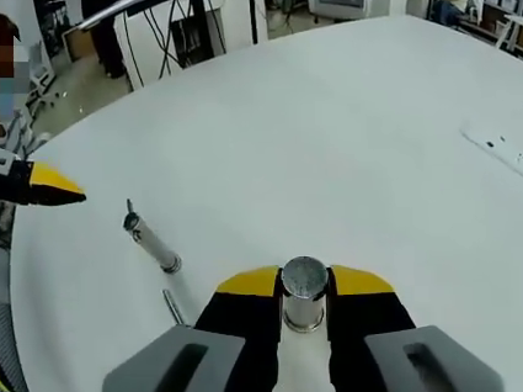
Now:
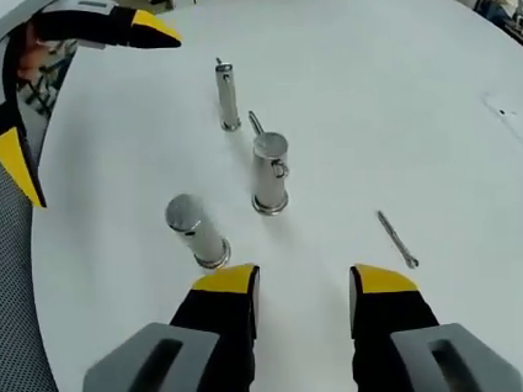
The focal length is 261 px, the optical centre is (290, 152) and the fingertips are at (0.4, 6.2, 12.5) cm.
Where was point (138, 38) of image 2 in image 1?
[44, 195]
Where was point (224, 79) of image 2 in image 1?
[136, 234]
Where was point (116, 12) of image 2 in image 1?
[14, 171]
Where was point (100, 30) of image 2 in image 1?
[6, 190]
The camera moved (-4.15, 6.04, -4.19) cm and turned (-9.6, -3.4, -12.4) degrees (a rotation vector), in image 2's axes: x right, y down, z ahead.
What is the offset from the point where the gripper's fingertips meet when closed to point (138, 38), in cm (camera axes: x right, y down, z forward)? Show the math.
In image 1: (44, 195)
Lens distortion: too large to triangulate
Depth by eye: about 17.5 cm
Right of the camera: about -12.6 cm
Down from the camera: about -9.5 cm
From the fingertips = (right, down, depth) - fingertips = (-12.6, -9.5, 17.5) - (0.4, 6.2, 12.5) = (-13.0, -15.7, 5.0) cm
Between the fingers? no
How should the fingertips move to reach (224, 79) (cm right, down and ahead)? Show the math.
In image 1: (136, 234)
Lens distortion: too large to triangulate
Depth by eye: about 18.5 cm
Right of the camera: about -4.9 cm
Down from the camera: about -5.5 cm
From the fingertips = (right, down, depth) - fingertips = (-4.9, -5.5, 18.5) - (0.4, 6.2, 12.5) = (-5.3, -11.7, 6.0) cm
Between the fingers? no
